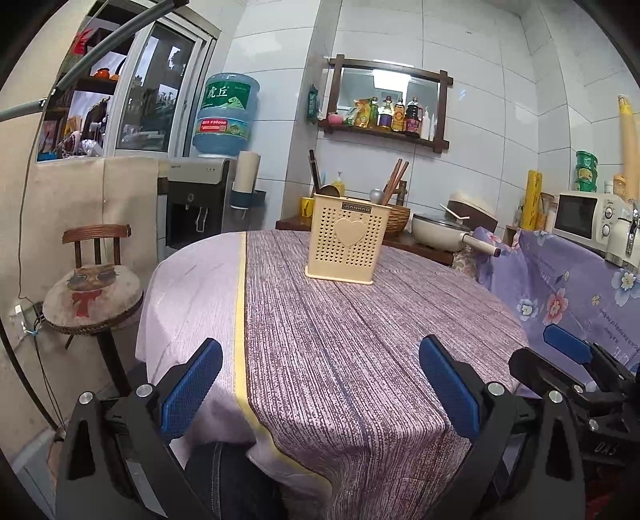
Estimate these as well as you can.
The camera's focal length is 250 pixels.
the tabletop at (x=340, y=340) vs point (x=397, y=412) closest = Point (x=397, y=412).
point (x=476, y=221) distance from point (x=268, y=211) = 104.1 cm.
point (x=476, y=221) distance from lens = 104.4 cm.
dist the utensil holder at (x=347, y=238) to the tabletop at (x=340, y=340) = 21.3 cm.
estimated 3D distance, point (x=175, y=401) to point (x=397, y=412) = 18.4 cm.
the utensil holder at (x=347, y=238) range from camera = 44.0 cm.
additional distance point (x=159, y=114) beyond point (x=416, y=377) = 56.3 cm.
